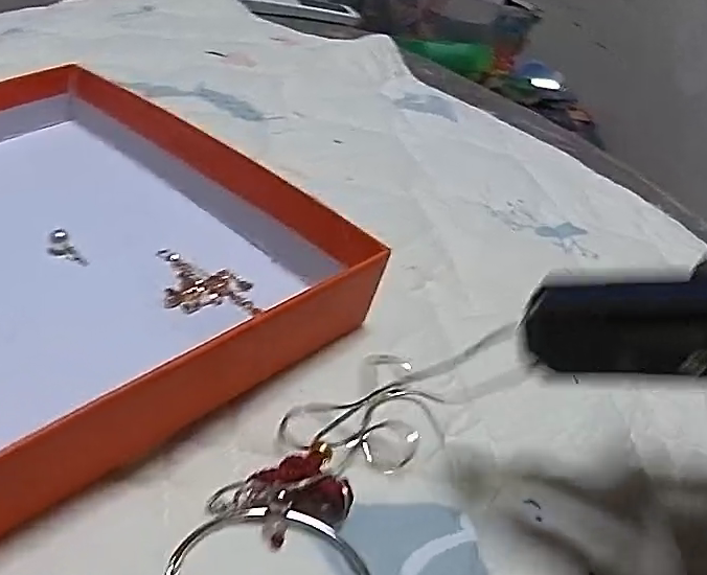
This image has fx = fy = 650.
which is nearer, the spot at column 652, row 203 or the spot at column 540, row 525

the spot at column 540, row 525

What depth does the camera see the spot at column 484, row 53 at? (in millimetres) Write numbers in words.

one thousand four hundred fifty-four millimetres

How far from the camera would you say the spot at column 538, row 27 is? (in millimetres) Write numbers in words.

one thousand seven hundred thirty-two millimetres

For my depth test, please say which of the spot at column 690, row 418 and the spot at column 656, row 539 is the farther object.

the spot at column 690, row 418

